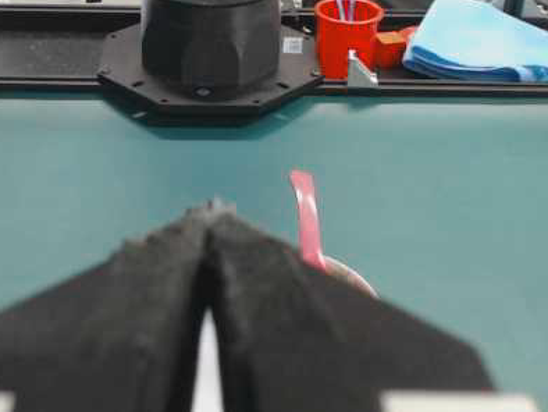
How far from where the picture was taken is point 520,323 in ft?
1.89

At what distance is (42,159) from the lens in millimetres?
705

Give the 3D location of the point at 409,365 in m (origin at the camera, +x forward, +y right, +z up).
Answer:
(0.070, 0.010, -0.012)

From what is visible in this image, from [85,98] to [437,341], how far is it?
29.62 inches

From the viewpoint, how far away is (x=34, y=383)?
65mm

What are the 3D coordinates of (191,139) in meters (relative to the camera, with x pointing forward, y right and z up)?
(0.740, -0.069, 0.056)

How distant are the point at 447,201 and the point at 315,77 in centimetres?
19.6

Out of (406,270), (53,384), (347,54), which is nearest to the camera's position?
(53,384)

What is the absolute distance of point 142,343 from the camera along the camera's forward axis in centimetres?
7.1

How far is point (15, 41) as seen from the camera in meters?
0.89

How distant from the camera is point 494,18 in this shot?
937 millimetres

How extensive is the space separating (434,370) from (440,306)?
52.6 cm

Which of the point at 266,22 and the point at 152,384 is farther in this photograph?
the point at 266,22

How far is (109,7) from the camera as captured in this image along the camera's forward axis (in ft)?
3.10

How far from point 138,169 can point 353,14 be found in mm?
301

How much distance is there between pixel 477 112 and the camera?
81.4 cm

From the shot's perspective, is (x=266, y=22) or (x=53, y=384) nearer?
(x=53, y=384)

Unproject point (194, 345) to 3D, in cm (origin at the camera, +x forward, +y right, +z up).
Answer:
(10.4, -0.9, -1.6)

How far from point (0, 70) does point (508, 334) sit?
20.68 inches

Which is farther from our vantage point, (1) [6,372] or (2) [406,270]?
(2) [406,270]

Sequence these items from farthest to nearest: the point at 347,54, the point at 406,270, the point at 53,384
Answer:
1. the point at 347,54
2. the point at 406,270
3. the point at 53,384

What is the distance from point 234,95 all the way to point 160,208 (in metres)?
0.16

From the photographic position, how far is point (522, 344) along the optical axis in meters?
0.56
